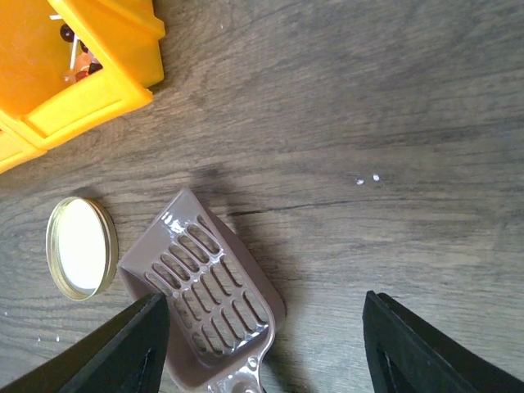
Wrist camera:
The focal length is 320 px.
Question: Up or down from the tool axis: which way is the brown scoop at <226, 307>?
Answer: down

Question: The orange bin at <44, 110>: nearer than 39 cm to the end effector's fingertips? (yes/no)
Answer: yes

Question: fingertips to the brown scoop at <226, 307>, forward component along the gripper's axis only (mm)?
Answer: around 77 mm

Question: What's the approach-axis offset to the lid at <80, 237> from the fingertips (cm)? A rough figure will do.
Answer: around 16 cm

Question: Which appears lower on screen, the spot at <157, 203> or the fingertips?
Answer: the fingertips

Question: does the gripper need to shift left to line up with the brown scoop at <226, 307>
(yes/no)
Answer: yes

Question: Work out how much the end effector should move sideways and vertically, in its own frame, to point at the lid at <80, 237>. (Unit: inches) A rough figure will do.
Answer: 6 in to the left; 3 in down

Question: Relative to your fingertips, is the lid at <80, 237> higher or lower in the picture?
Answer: higher

